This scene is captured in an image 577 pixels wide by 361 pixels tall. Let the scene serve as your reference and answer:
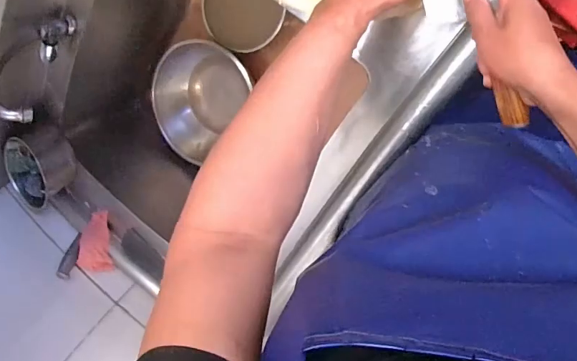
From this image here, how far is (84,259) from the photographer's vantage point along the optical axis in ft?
2.776

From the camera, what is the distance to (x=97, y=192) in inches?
36.27

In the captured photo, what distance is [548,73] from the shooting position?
1.016 feet

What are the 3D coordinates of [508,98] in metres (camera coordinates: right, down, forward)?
(0.206, -0.079, 0.378)

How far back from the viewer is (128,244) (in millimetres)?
896

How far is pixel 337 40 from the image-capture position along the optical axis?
0.372 meters

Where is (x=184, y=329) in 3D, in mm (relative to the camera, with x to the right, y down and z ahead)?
(-71, 92, 269)

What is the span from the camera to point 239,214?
335 mm

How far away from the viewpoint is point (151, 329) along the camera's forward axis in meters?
0.284

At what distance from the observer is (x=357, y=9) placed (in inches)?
14.79

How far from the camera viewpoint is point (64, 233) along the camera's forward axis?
2.905 feet
